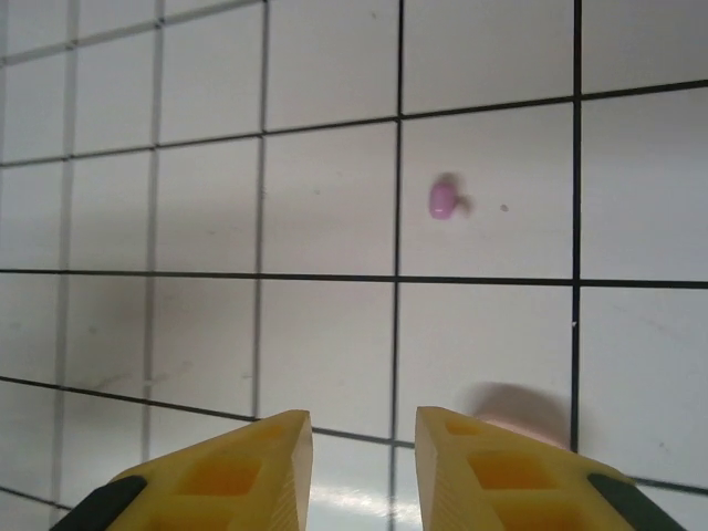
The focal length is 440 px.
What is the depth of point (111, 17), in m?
0.37
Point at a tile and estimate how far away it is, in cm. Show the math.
Location: (330, 179)
Edges: (329, 131), (329, 272)
Size in pixels = 272 - 131 = 141 px
True size ≈ 9.4 cm
Depth = focal length · true size / size in pixels = 440 · 9.4 / 141 = 29.3 cm
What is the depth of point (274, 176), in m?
0.30
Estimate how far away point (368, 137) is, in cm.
27.9
